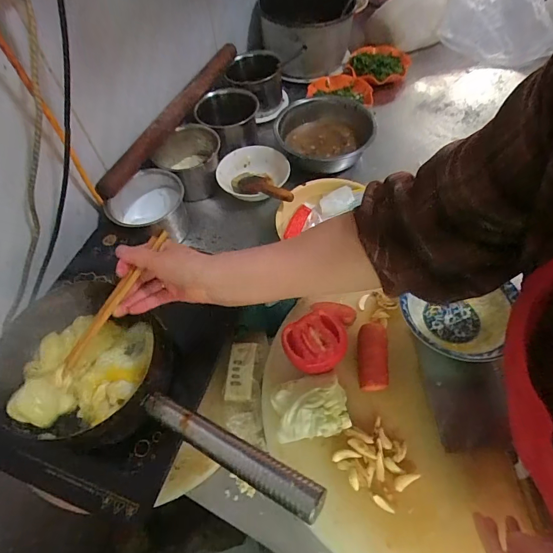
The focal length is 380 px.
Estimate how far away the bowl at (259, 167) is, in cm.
74.9
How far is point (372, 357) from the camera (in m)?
0.47
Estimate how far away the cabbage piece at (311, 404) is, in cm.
45.8
